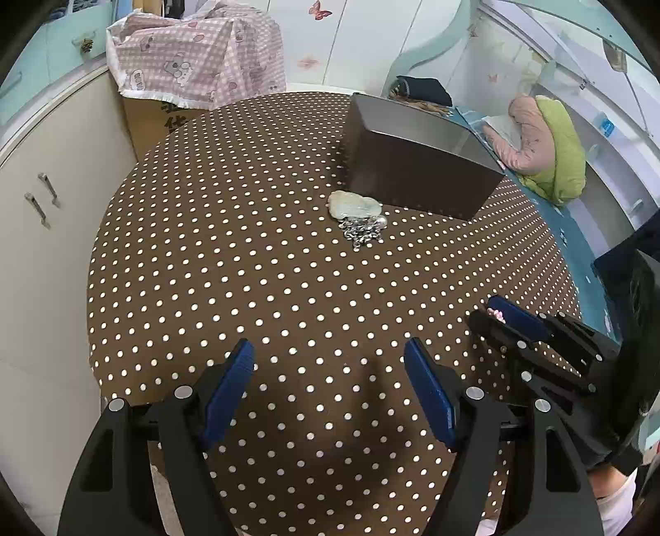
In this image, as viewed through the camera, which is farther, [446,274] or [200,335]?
[446,274]

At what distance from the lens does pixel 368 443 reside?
0.12 metres

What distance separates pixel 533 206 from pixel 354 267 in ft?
1.20

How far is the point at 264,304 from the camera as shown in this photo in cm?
15.2

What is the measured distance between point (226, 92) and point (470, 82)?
160.1cm

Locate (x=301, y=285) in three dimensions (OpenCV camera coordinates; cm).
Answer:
(-1.9, 0.6, 16.5)

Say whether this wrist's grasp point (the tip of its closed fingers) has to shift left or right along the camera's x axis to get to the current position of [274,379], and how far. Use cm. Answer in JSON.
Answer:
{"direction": "left", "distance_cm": 3.1}

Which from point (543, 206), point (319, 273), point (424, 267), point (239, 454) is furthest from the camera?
point (543, 206)

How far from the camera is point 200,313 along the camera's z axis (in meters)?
0.14

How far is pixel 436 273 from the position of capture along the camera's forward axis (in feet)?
0.63

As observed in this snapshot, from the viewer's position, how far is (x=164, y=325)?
130mm

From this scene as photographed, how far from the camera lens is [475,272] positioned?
0.670 feet

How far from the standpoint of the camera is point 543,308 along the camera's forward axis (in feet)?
0.66

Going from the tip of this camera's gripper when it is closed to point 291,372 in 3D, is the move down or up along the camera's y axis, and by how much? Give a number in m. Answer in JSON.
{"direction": "down", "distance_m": 0.019}

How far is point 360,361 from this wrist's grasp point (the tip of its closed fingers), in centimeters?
2.8

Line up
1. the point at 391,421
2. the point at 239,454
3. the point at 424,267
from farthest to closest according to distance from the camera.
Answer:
the point at 424,267 → the point at 391,421 → the point at 239,454

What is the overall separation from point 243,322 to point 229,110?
0.987 ft

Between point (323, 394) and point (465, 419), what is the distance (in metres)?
0.08

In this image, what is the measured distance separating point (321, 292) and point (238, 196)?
0.11 m

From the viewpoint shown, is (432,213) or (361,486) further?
(432,213)

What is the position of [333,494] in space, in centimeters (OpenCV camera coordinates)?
(0.1, 11.9, 10.1)

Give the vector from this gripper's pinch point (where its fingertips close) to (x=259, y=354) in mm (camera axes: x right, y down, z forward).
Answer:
(-40, 9, 6)

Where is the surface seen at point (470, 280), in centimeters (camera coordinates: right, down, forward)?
(11.9, 0.4, 19.7)

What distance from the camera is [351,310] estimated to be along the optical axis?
0.16 meters

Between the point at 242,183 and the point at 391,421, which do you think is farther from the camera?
the point at 242,183

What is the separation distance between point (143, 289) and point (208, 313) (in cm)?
5.4

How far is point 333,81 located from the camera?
1216 millimetres
